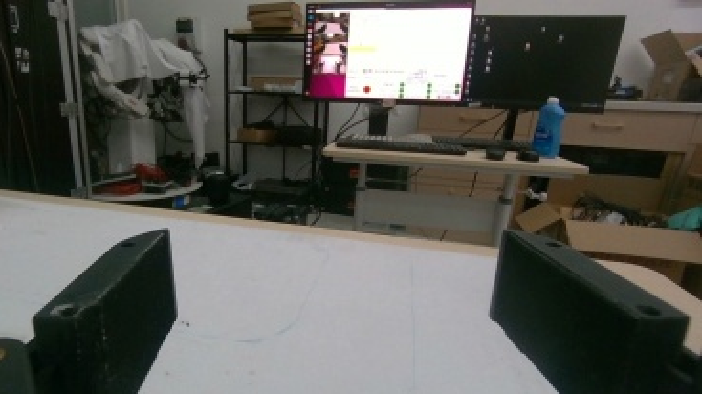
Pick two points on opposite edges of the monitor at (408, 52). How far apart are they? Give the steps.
True size: about 58.8 cm
Edge pixels: (305, 52), (467, 52)
Apparent size = 467 - 305 = 162 px
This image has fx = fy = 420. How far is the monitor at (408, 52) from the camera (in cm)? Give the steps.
Distance = focal length * true size / apparent size = 420 * 58.8 / 162 = 152.4 cm
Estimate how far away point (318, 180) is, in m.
2.794
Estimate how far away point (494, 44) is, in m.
1.471
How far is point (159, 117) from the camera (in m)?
2.816
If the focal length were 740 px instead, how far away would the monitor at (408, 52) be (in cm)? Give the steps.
Distance = focal length * true size / apparent size = 740 * 58.8 / 162 = 268.6 cm
